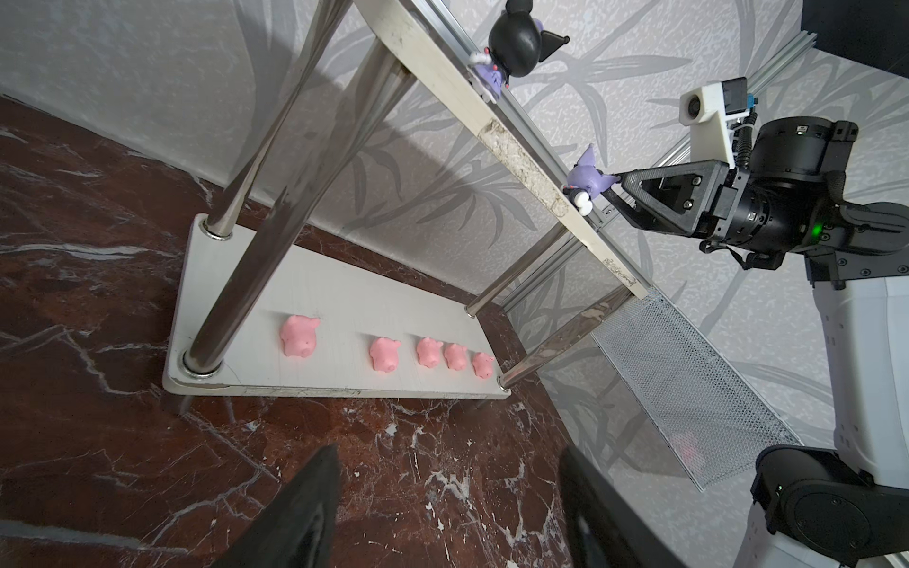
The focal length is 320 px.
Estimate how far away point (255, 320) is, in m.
0.321
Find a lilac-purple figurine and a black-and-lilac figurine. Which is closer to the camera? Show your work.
Lilac-purple figurine: pixel (588, 182), depth: about 31.4 cm
Black-and-lilac figurine: pixel (522, 44), depth: about 20.7 cm
Compare the depths: 20.7 < 31.4
Closer: black-and-lilac figurine
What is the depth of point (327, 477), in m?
0.085
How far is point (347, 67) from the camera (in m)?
0.486
